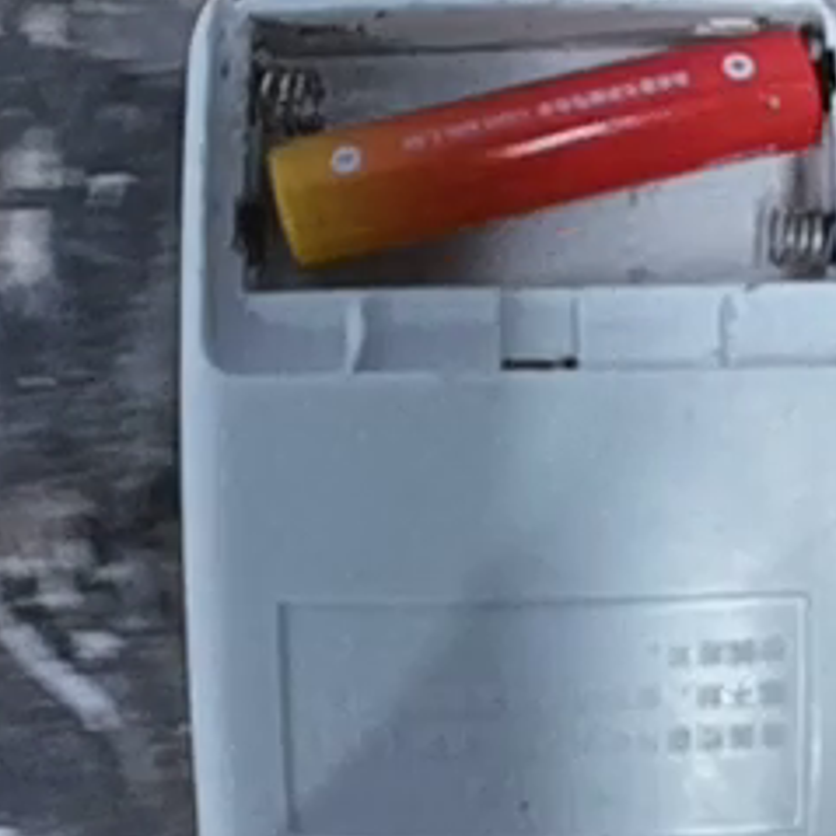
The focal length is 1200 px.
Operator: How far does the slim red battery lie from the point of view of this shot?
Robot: 89 millimetres
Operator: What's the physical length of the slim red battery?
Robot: 43 millimetres
